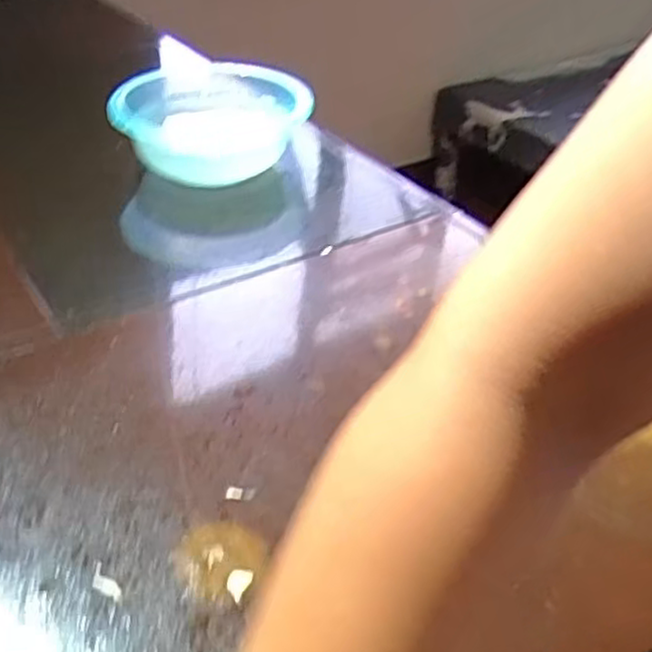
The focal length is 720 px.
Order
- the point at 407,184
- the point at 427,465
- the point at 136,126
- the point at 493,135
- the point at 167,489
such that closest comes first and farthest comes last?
the point at 427,465, the point at 167,489, the point at 136,126, the point at 407,184, the point at 493,135

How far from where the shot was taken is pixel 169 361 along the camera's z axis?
0.503m

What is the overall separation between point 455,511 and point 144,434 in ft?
0.969

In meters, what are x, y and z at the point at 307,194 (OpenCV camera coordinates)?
(-0.020, -0.135, 0.750)

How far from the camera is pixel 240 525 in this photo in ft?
1.339

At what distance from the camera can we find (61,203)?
2.363ft

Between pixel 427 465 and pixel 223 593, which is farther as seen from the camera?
pixel 223 593

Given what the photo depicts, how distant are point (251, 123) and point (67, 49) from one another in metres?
0.424

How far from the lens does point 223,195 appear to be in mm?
730

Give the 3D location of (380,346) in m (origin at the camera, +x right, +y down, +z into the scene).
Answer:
(0.039, 0.015, 0.541)

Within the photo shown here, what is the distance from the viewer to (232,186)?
0.731 meters

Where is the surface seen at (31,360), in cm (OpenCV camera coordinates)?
(-21.1, 2.4, 49.8)

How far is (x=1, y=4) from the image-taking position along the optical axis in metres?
1.101

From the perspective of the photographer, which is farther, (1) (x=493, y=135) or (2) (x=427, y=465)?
(1) (x=493, y=135)

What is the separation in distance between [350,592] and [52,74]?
40.75 inches

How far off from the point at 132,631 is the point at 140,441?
12.8cm

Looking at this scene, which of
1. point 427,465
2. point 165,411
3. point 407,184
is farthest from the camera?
point 407,184

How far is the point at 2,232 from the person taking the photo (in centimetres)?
66.4

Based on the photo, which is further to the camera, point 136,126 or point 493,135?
point 493,135

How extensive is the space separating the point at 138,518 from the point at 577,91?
1.756 m

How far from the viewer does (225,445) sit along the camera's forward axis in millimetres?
457

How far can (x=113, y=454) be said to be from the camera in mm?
439

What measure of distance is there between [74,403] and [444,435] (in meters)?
0.329
